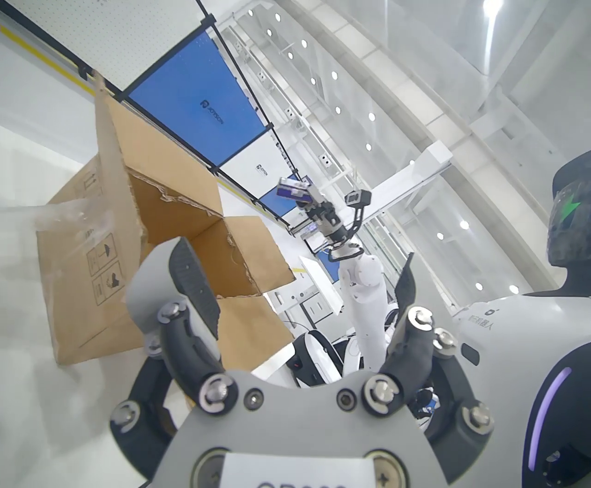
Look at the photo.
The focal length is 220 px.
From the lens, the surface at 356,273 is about 20 inches away.
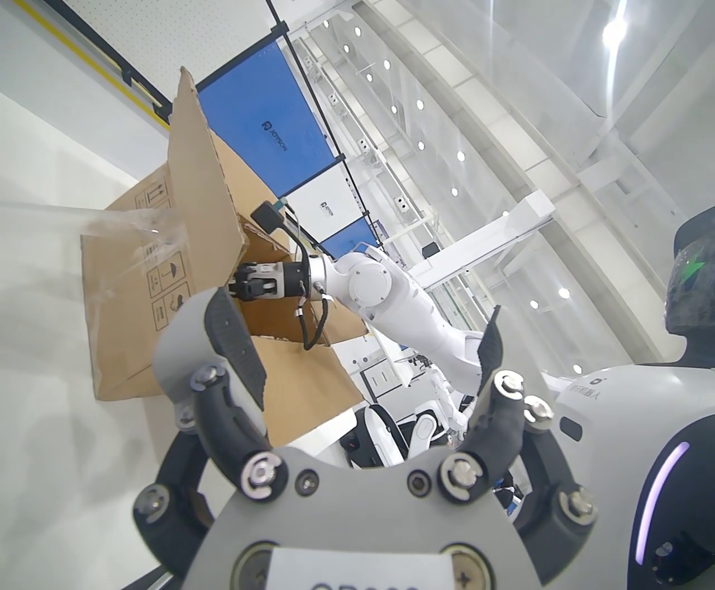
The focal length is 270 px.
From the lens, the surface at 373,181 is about 265 inches away.
